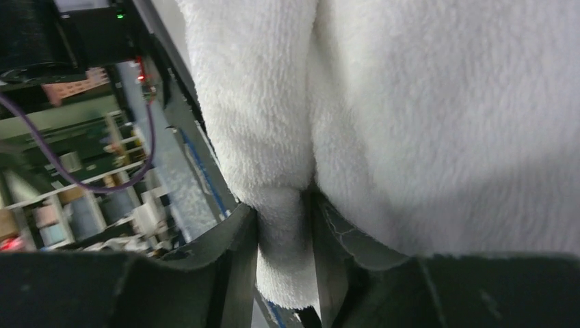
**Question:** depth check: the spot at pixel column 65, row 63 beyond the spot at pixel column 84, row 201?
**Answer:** No

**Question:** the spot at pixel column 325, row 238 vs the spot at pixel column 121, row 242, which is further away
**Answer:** The spot at pixel column 121, row 242

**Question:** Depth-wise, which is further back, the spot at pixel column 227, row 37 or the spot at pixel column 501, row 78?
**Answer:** The spot at pixel column 227, row 37

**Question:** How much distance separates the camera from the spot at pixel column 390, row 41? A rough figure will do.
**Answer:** Roughly 0.09 m

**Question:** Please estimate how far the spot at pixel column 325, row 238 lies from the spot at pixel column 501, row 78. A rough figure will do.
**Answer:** Roughly 0.06 m

